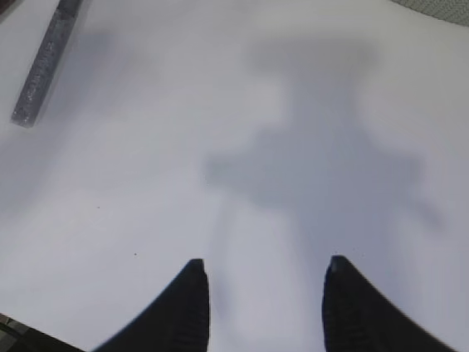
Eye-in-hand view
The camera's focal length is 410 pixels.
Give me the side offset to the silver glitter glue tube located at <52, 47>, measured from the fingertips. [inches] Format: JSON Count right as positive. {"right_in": -6.6}
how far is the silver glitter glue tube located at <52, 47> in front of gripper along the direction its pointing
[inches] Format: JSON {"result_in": 10.2}
